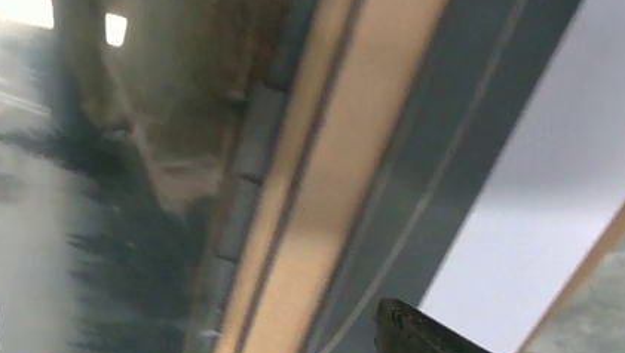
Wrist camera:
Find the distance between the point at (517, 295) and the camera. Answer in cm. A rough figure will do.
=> 21 cm.
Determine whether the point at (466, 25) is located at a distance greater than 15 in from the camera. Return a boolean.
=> False
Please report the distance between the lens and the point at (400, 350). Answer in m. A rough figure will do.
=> 0.13 m.
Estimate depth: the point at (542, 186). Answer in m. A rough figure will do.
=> 0.18 m.
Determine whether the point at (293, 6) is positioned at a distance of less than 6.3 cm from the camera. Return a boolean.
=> False
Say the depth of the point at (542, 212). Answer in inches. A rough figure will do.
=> 7 in.
